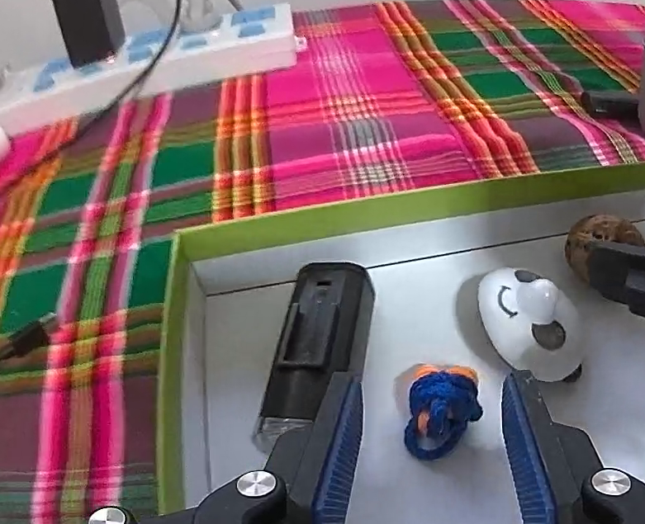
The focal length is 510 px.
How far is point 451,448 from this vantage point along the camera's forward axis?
0.140 metres

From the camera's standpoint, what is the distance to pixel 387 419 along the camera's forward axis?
0.500 ft

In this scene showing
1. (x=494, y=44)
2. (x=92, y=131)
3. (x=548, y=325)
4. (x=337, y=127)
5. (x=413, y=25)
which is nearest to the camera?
(x=548, y=325)

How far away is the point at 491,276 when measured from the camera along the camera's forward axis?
159mm

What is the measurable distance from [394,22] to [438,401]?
34.1 cm

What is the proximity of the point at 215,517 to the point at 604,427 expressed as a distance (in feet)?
0.411

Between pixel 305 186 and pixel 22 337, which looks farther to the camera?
pixel 305 186

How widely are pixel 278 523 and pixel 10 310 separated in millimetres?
192

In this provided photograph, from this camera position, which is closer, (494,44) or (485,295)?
(485,295)

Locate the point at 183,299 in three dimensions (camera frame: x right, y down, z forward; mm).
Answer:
(-46, 12, 165)

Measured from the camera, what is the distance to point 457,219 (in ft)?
0.596

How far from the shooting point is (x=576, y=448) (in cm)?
7.9

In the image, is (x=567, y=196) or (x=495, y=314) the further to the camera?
(x=567, y=196)

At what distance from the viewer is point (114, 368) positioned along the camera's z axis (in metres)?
0.179

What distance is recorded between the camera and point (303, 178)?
0.241 metres

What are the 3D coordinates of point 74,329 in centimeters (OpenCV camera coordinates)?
(-10.5, 2.8, 19.5)

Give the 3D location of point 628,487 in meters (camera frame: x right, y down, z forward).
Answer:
(0.046, 0.036, 0.064)

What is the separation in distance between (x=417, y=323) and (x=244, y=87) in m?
0.213

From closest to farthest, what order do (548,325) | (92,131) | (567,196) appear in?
(548,325), (567,196), (92,131)

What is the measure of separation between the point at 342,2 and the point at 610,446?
18.54 inches

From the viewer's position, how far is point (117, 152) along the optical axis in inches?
11.25

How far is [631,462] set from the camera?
12.8cm
